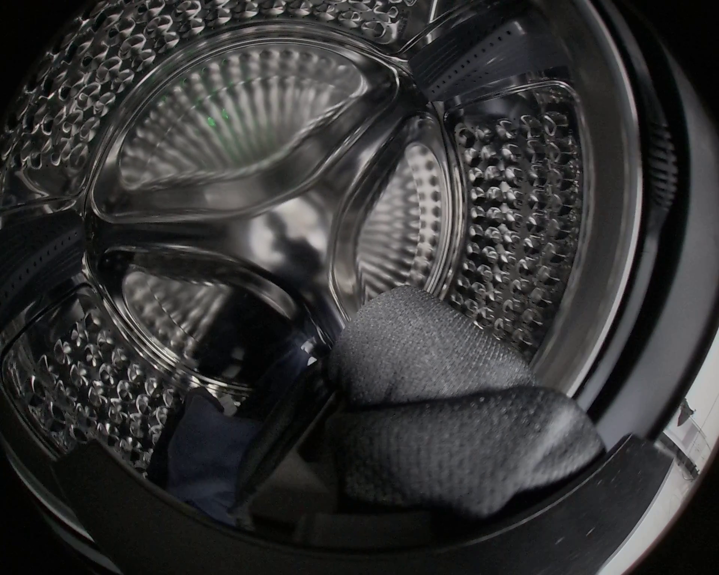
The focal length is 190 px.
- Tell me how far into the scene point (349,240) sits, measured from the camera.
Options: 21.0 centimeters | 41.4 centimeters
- 21.0 centimeters
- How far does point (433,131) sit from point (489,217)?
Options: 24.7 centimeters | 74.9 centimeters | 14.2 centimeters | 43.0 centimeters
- 14.2 centimeters
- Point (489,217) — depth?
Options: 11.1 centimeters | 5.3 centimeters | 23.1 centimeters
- 23.1 centimeters
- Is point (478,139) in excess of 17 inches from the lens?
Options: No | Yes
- No
